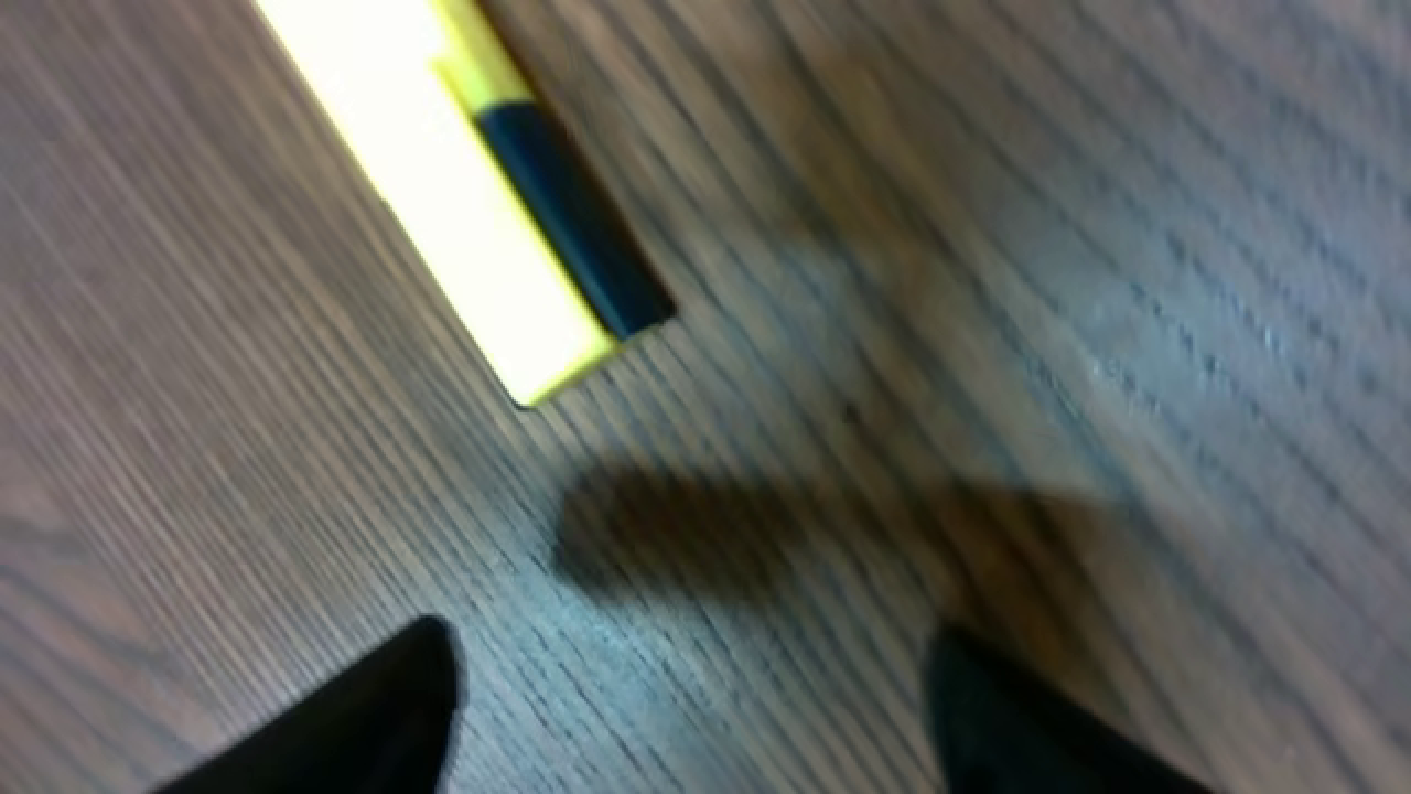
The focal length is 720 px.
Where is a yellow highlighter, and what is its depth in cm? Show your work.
Pixel: (468, 157)
Endpoints: (390, 207), (541, 108)
Size in the image = sqrt((541 - 390)^2 + (207 - 108)^2) = 181 px
Real size ≈ 2.7 cm
Depth = focal length * real size / size in the image = 720 * 2.7 / 181 = 10.7 cm
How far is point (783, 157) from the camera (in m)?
0.092
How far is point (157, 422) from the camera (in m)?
0.129
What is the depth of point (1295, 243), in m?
0.079
